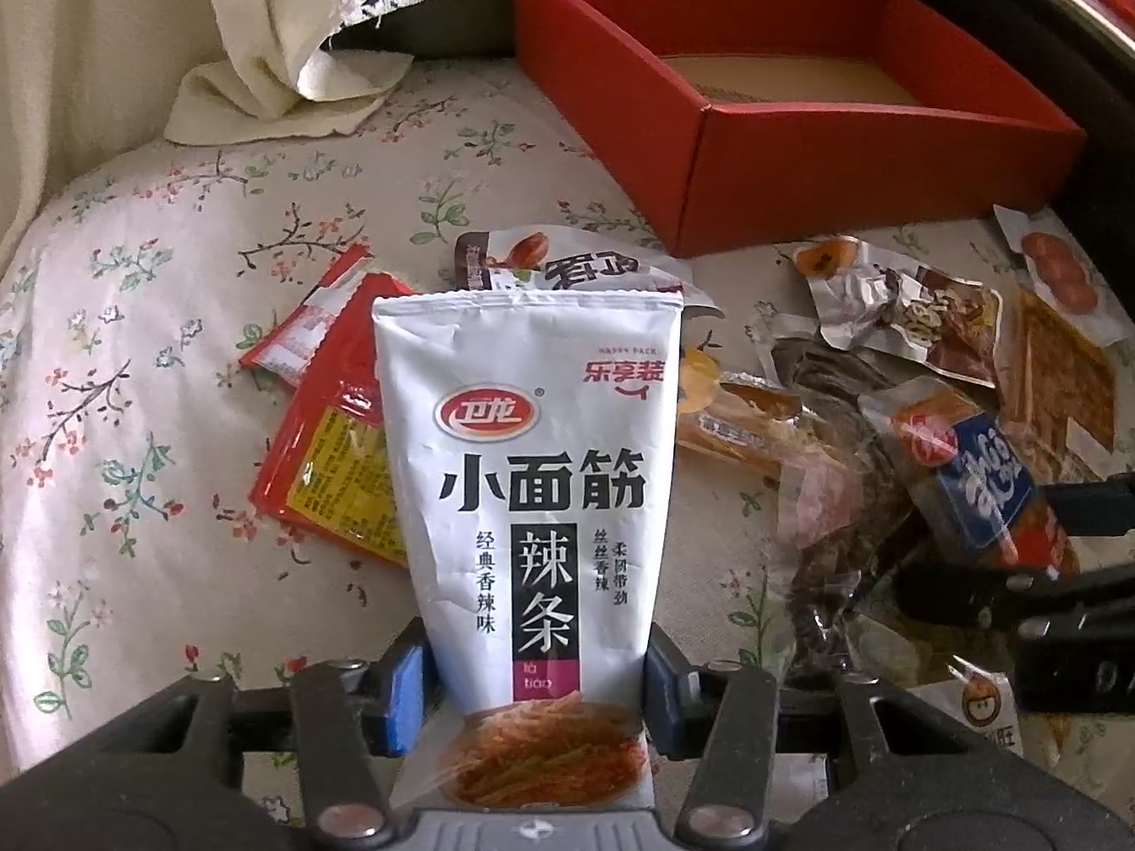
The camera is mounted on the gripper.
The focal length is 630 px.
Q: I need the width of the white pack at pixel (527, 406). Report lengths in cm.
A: It's about 5 cm across.
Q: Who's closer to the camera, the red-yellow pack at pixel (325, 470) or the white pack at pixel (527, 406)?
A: The white pack is closest.
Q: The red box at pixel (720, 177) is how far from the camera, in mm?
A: The red box at pixel (720, 177) sits about 193 mm away.
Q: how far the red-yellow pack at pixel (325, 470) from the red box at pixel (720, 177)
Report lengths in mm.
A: ~162 mm
